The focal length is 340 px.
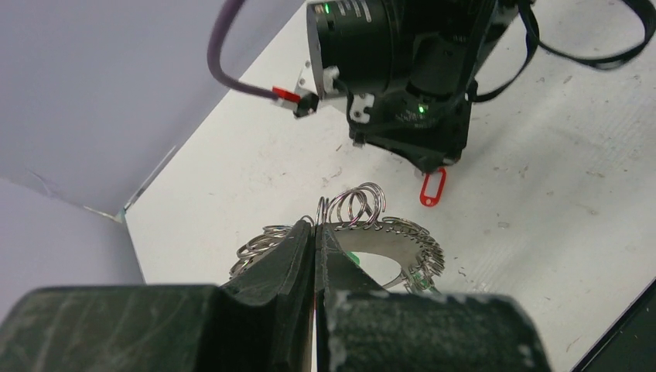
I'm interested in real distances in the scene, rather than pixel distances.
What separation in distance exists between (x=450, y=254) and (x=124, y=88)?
63.9 cm

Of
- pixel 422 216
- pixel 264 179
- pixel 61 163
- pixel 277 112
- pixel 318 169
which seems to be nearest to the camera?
pixel 422 216

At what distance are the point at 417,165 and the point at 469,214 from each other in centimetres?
7.4

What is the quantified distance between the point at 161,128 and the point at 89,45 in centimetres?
19.3

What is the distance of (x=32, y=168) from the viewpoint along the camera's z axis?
61.2 cm

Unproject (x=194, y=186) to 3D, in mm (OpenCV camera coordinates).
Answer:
(-249, -7, 633)

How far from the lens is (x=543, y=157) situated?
334 millimetres

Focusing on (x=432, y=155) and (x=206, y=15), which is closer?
(x=432, y=155)

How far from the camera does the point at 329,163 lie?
47.9 cm

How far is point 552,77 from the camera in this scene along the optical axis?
0.362 meters

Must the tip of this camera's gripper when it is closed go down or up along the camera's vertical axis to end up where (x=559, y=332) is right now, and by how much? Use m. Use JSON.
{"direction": "down", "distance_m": 0.100}

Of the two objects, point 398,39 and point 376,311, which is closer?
point 376,311

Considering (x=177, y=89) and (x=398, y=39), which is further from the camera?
(x=177, y=89)

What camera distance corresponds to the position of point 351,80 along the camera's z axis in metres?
0.192

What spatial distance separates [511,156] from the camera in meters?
0.351

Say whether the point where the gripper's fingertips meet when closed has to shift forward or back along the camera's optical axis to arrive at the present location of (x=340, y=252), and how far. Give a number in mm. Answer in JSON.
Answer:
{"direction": "back", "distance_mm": 45}

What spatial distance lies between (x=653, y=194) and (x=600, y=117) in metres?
0.086

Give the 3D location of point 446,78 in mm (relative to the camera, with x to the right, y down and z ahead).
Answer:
(75, -69, 207)

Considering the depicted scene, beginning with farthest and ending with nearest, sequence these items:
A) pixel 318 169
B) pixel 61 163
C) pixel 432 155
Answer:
pixel 61 163 → pixel 318 169 → pixel 432 155

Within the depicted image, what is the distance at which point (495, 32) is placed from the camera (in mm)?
190

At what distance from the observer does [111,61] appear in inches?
23.31

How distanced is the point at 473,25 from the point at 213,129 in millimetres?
594

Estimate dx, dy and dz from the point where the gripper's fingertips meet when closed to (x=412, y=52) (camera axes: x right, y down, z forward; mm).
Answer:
(55, -96, 42)

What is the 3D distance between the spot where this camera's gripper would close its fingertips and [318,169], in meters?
0.341

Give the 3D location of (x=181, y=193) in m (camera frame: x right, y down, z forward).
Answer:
(-0.280, 0.006, 0.646)

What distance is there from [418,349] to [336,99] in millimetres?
190

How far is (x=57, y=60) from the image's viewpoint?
548 millimetres
